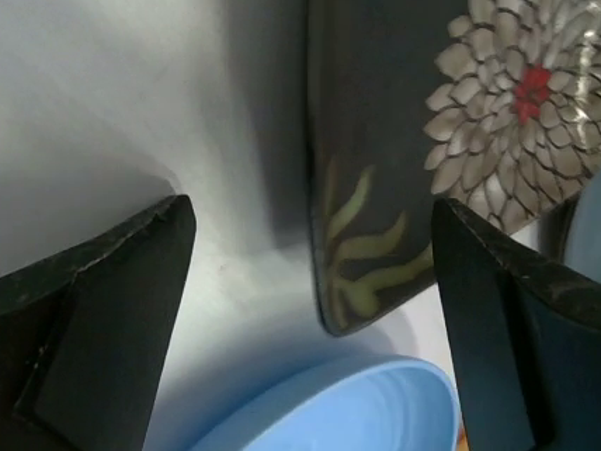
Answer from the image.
Distance from the end of the fingers to the round light blue plate seen at (x=368, y=416), please.
a. 3.7 centimeters
b. 7.2 centimeters
c. 14.2 centimeters
Answer: c
